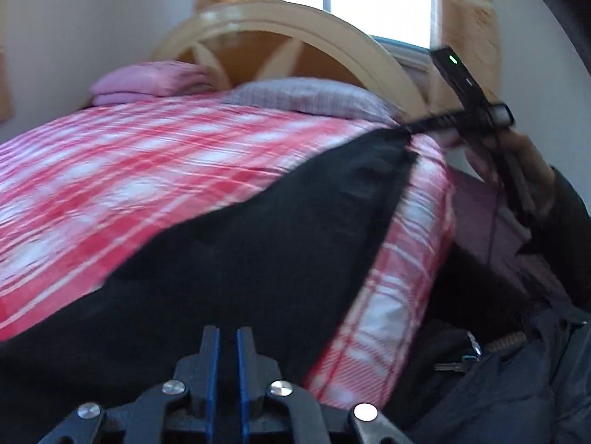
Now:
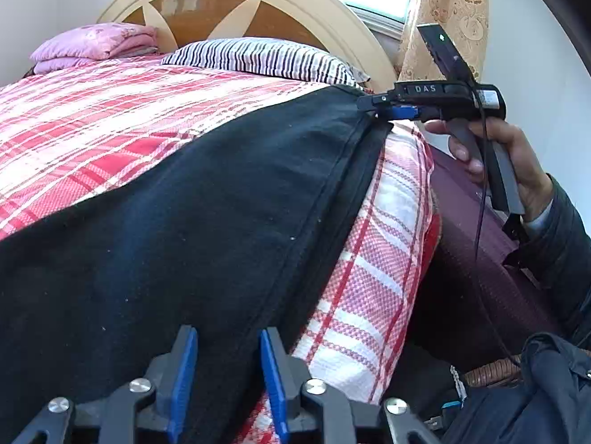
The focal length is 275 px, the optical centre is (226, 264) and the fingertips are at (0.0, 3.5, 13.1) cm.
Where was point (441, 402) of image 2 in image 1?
[460, 354]
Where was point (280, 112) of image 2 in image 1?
[339, 153]
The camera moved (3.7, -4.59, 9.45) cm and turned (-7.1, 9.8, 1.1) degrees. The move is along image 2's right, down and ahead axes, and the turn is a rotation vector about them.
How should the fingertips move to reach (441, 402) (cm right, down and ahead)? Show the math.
Same point in image 1: (460, 354)
Lens distortion: too large to triangulate
Depth: about 14.7 cm
Right of the camera: about 17.1 cm
Down from the camera: about 11.0 cm
From the fingertips = (right, down, depth) - fingertips = (17.1, 11.0, 14.7) - (0.0, 3.5, 13.1) = (17.1, 7.5, 1.6) cm
Between the fingers? no
